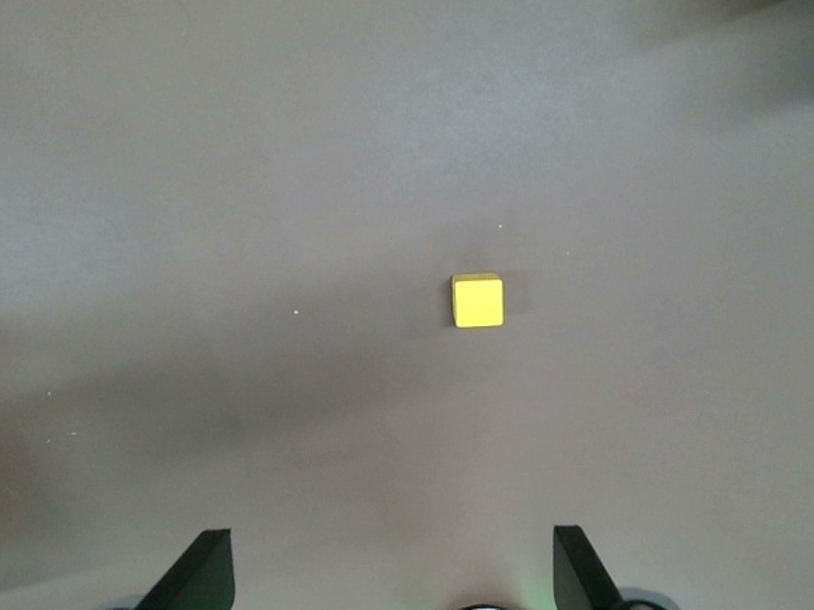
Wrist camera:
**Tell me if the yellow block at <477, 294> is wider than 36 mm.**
Yes.

